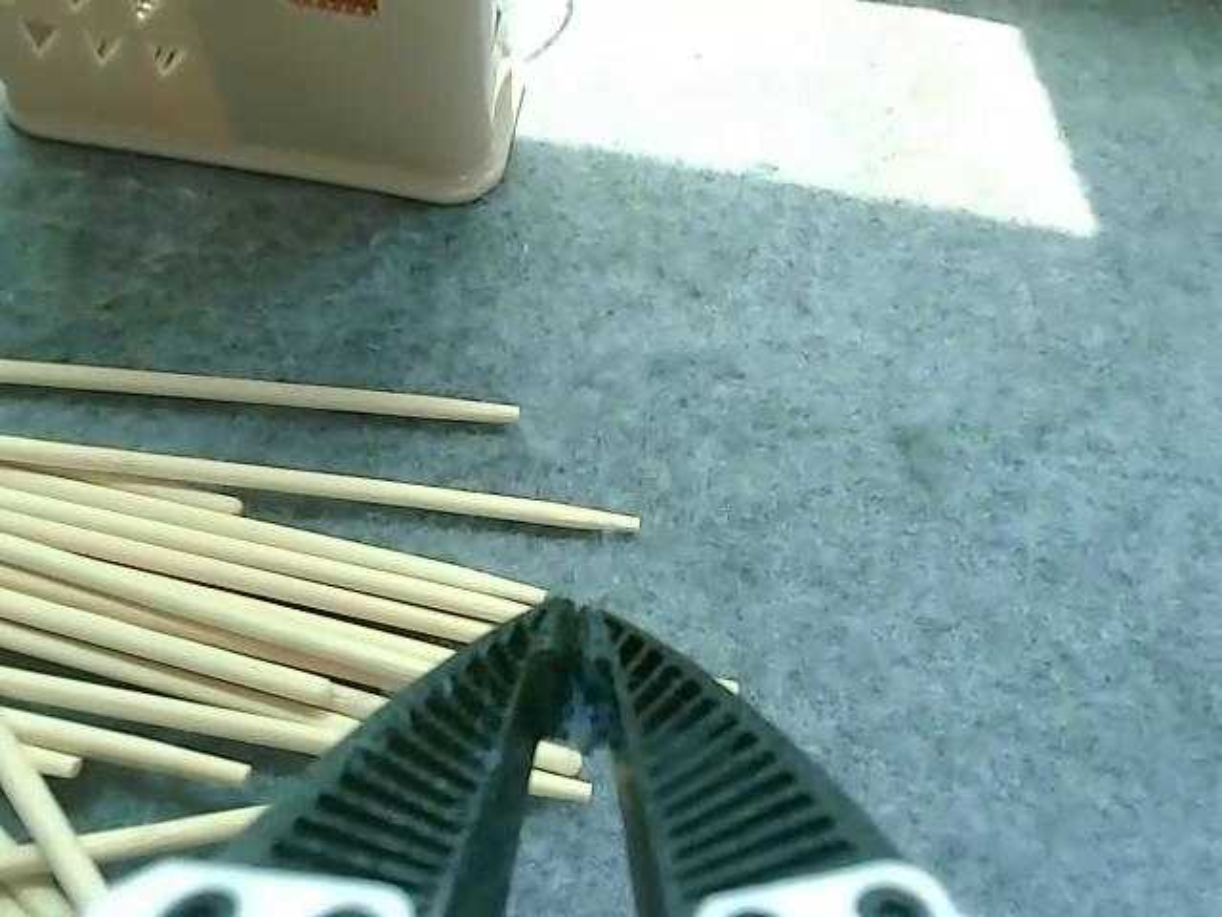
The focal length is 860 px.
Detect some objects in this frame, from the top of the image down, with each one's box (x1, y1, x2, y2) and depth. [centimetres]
beige plastic basket: [0, 0, 521, 203], 22.5 cm
wooden chopstick: [0, 359, 519, 424], 20.6 cm
wooden chopstick: [0, 436, 640, 531], 19.4 cm
wooden chopstick: [0, 466, 546, 606], 19.7 cm
wooden chopstick: [0, 472, 529, 623], 19.3 cm
wooden chopstick: [65, 472, 244, 516], 20.0 cm
wooden chopstick: [0, 487, 493, 642], 19.0 cm
wooden chopstick: [0, 533, 435, 684], 18.6 cm
wooden chopstick: [0, 588, 332, 705], 17.8 cm
wooden chopstick: [0, 621, 353, 726], 18.1 cm
wooden chopstick: [0, 667, 590, 800], 17.4 cm
wooden chopstick: [0, 707, 252, 787], 17.2 cm
wooden chopstick: [0, 720, 107, 909], 16.0 cm
wooden chopstick: [23, 743, 84, 779], 16.7 cm
wooden chopstick: [0, 806, 265, 883], 16.0 cm

